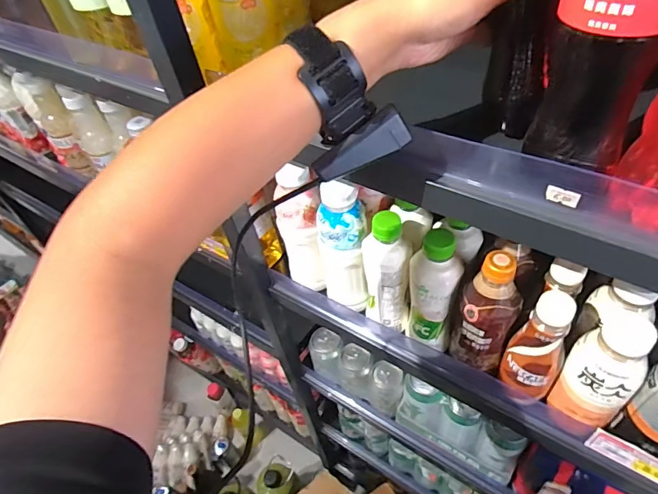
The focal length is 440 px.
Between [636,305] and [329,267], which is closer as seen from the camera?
[636,305]

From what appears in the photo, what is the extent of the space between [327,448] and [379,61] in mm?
1200

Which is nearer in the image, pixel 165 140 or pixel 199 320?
pixel 165 140

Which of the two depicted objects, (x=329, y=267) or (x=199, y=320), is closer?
(x=329, y=267)

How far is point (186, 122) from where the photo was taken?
259 mm

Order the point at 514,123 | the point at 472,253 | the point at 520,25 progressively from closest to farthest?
the point at 520,25 < the point at 514,123 < the point at 472,253

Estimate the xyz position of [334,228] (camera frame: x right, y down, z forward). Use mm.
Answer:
(7, -22, 501)

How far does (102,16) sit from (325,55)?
37.9cm

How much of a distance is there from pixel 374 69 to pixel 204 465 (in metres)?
1.379

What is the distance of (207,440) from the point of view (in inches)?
54.51

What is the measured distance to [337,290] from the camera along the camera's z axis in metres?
0.603

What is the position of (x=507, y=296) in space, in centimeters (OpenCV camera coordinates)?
(18.1, 5.0, 43.4)

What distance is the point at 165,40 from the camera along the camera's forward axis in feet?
1.296

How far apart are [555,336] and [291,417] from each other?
1.007 m

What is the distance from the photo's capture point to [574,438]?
0.470m

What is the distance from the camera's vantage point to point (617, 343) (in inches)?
15.39

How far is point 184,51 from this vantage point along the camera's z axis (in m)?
0.412

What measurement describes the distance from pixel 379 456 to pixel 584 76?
96.6cm

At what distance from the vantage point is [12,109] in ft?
3.003

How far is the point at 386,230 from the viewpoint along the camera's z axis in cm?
46.7

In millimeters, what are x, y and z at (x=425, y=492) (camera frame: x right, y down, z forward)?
(217, 549, 973)

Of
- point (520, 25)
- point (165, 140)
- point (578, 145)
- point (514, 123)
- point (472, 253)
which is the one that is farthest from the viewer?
point (472, 253)

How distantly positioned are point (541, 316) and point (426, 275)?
0.386ft
